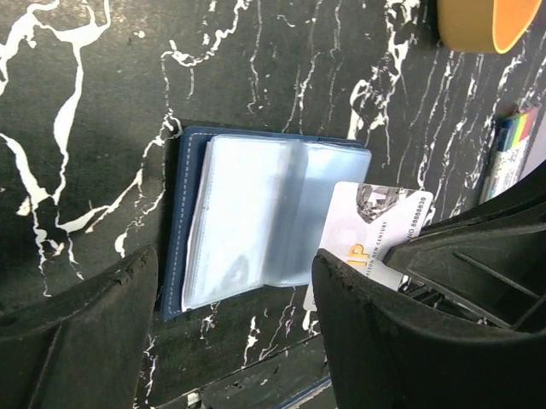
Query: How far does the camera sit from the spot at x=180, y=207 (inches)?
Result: 6.9 inches.
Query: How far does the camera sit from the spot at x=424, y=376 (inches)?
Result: 2.4 inches.
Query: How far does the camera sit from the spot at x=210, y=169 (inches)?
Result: 7.0 inches.
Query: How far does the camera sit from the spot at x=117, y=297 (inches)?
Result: 3.7 inches.
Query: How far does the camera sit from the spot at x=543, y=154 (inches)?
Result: 26.4 inches.
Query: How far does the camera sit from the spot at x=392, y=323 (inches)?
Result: 2.9 inches.
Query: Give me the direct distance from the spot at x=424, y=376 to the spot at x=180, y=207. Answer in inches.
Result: That's roughly 5.4 inches.
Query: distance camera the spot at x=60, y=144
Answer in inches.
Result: It's about 5.4 inches away.
